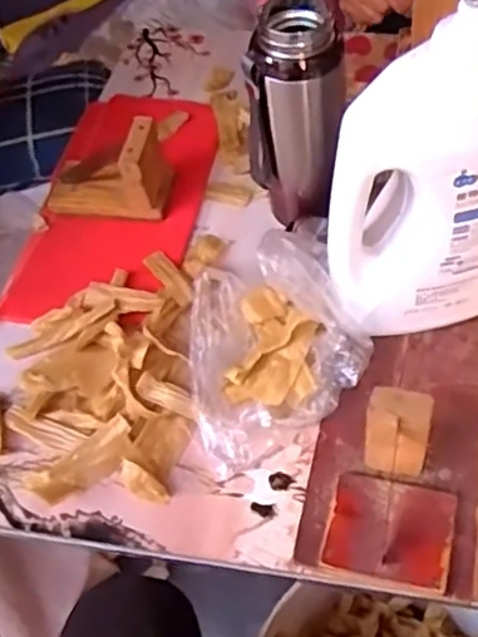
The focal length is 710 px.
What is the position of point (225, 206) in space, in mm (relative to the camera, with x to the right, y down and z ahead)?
(-13, -109, 687)

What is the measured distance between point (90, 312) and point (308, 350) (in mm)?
198

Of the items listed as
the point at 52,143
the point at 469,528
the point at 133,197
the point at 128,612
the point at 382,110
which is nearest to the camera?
the point at 382,110

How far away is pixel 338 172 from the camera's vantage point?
1.505ft

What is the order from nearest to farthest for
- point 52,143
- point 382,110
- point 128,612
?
1. point 382,110
2. point 128,612
3. point 52,143

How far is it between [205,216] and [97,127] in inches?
7.74

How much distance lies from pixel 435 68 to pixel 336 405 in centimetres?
25.2

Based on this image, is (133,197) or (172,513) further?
(133,197)

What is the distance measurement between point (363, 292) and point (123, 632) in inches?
11.48

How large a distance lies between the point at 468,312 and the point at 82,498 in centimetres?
32.2

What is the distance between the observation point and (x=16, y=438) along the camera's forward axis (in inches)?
22.95

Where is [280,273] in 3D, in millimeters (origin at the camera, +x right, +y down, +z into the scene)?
(30, -33, 518)

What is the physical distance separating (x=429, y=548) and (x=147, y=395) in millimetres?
234

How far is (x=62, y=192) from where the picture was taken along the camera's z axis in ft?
2.32

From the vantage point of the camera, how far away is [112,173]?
0.70 meters

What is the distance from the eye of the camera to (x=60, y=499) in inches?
21.49

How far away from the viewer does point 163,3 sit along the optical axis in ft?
3.84

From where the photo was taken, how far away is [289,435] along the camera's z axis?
1.804 feet

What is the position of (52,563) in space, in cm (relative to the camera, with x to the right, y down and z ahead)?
(-22.9, 30.1, 93.9)

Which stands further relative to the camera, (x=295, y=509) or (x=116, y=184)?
(x=116, y=184)

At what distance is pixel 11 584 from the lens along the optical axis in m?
0.86

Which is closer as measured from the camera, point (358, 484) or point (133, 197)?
point (358, 484)

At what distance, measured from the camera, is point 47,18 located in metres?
1.75
